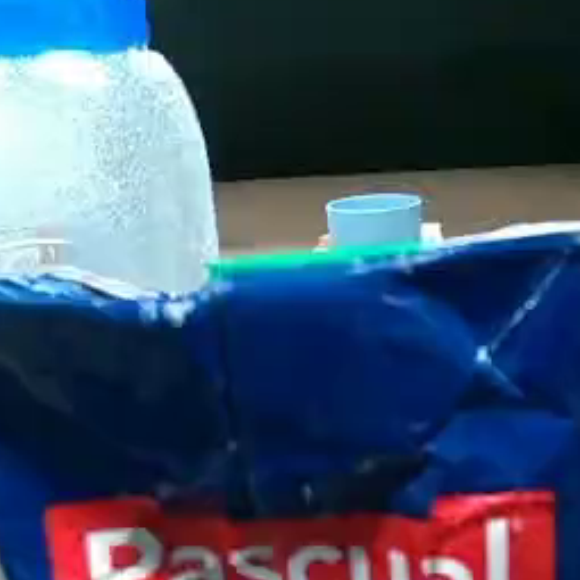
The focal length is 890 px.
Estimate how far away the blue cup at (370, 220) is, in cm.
70.8
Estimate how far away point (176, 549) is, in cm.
8.4
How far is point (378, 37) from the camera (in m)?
1.815
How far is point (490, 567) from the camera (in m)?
0.082
